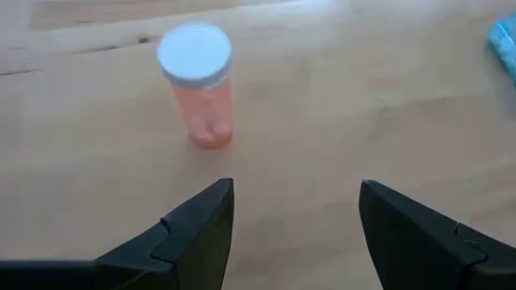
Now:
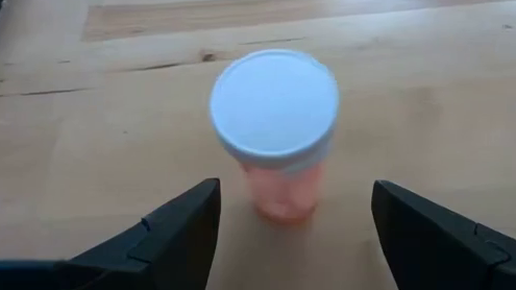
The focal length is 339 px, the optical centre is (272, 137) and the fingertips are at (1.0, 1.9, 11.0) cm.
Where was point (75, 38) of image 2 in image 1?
[24, 28]
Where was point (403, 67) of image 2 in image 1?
[290, 41]
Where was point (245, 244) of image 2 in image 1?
[186, 164]
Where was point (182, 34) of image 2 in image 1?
[121, 23]
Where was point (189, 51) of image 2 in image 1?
[127, 36]
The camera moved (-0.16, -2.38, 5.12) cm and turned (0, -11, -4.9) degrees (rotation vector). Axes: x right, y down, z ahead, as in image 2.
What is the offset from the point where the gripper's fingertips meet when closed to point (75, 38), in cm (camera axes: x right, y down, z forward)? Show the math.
Same point in image 1: (24, 28)
Lens distortion: small
With the camera's turn undone = (24, 28) rotated by (0, 11, 4.9) degrees = (121, 24)
Shift in x = 121 − 75 = 46 px
Pixels from centre = 121 − 272 = -151 px
Depth = (focal length × move right − pixels from centre × move ahead) ÷ shift = (339 × (-0.16) − (-151) × 5.12) ÷ 46 = (-54.24 − (-773.12)) ÷ 46 = 718.88 ÷ 46 = 15.6 cm
Right of the camera = (x − centre x) × depth ÷ focal length = (75 − 272) × 15.6 ÷ 339 = -9.1 cm
Down from the camera = (y − centre y) × depth ÷ focal length = (38 − 137) × 15.6 ÷ 339 = -4.6 cm
From the fingertips = (right, down, depth) − fingertips = (-9.1, -4.6, 15.6) − (1.0, 1.9, 11.0) = (-10.1, -6.5, 4.6) cm
Would closing now pinch that exact spot? no
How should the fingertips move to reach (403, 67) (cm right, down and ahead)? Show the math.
Same point in image 1: (290, 41)
Lens distortion: small
With the camera's turn undone = (290, 41) rotated by (0, 11, 4.9) degrees = (365, 43)
Shift in x = 365 − 403 = -38 px
Pixels from centre = 365 − 272 = 93 px
Depth = (focal length × move right − pixels from centre × move ahead) ÷ shift = (339 × (-0.16) − 93 × 5.12) ÷ (-38) = (-54.24 − 476.16) ÷ (-38) = -530.4 ÷ (-38) = 14.0 cm
Right of the camera = (x − centre x) × depth ÷ focal length = (403 − 272) × 14.0 ÷ 339 = 5.4 cm
Down from the camera = (y − centre y) × depth ÷ focal length = (67 − 137) × 14.0 ÷ 339 = -2.9 cm
From the fingertips = (right, down, depth) − fingertips = (5.4, -2.9, 14.0) − (1.0, 1.9, 11.0) = (4.4, -4.8, 3.0) cm
Would closing now pinch that exact spot? no
